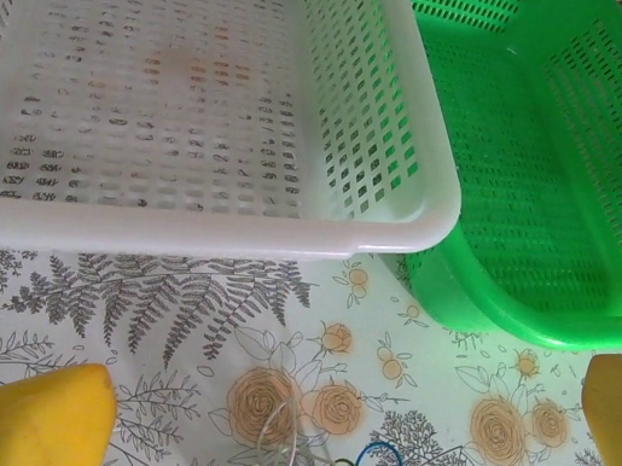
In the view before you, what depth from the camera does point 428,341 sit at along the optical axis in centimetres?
30.2

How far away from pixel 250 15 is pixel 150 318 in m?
0.260

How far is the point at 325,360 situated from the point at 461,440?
3.75 inches

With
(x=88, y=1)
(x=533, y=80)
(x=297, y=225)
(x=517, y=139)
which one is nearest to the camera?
(x=297, y=225)

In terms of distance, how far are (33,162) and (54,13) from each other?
0.407ft

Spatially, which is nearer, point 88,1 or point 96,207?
point 96,207

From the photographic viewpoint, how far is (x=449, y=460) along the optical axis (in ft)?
0.889

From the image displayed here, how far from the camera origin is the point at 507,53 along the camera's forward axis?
47.8 centimetres

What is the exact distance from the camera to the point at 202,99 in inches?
12.95

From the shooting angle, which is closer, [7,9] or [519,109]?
[7,9]

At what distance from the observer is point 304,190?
321mm

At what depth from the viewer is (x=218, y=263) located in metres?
0.283

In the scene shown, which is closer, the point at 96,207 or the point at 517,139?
the point at 96,207

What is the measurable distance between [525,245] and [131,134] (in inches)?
11.74

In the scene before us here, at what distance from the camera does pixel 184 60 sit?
339 mm

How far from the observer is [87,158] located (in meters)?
0.282

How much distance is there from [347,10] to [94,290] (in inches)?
9.73

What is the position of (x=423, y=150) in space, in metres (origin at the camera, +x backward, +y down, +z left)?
(-0.235, -0.042, -0.057)

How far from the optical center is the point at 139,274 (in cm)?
26.6

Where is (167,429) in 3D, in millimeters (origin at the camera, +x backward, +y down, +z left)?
(-237, 95, 70)

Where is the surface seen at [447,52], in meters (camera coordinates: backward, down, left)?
(-0.450, -0.179, -0.135)

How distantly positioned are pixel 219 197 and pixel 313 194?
0.064 m

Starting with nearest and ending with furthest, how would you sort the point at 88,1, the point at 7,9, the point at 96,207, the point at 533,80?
the point at 96,207
the point at 7,9
the point at 88,1
the point at 533,80
